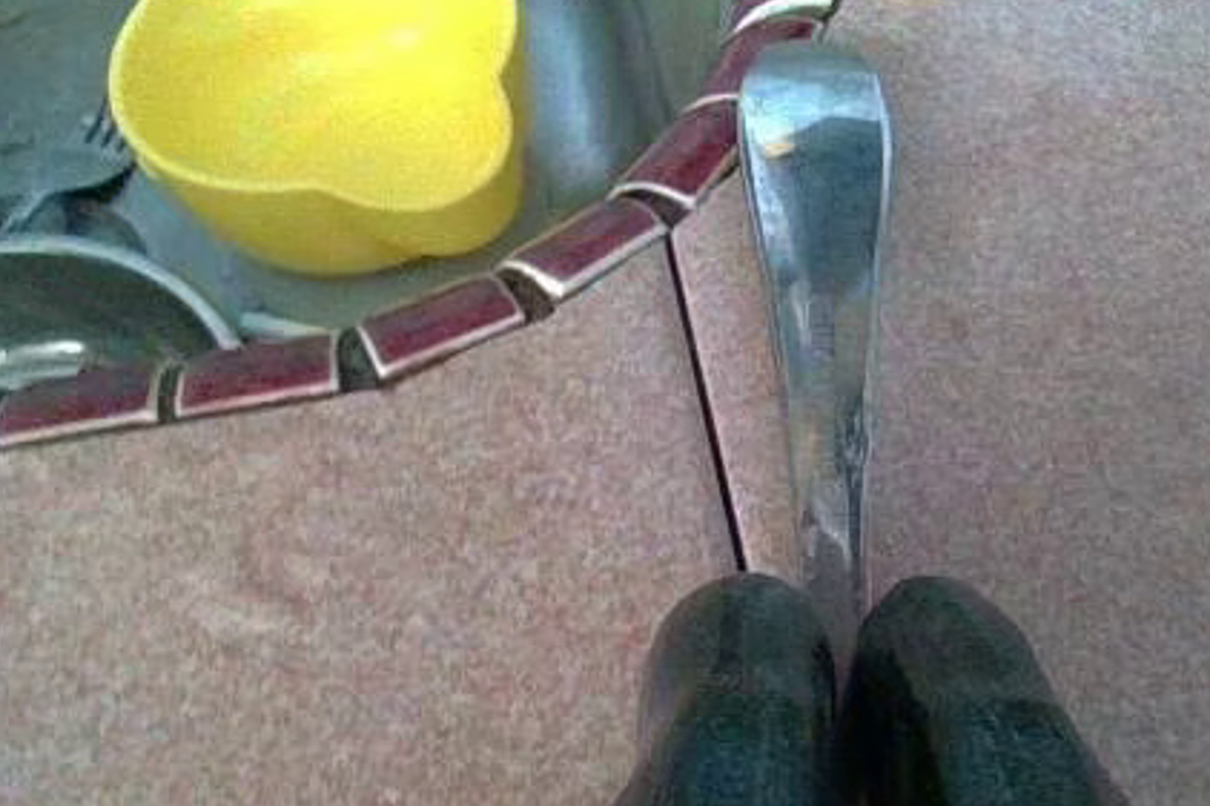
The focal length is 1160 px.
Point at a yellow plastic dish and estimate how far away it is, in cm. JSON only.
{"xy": [313, 55], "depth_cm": 30.2}
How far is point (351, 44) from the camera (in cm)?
30.4
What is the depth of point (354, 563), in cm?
11.9
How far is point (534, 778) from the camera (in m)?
0.11
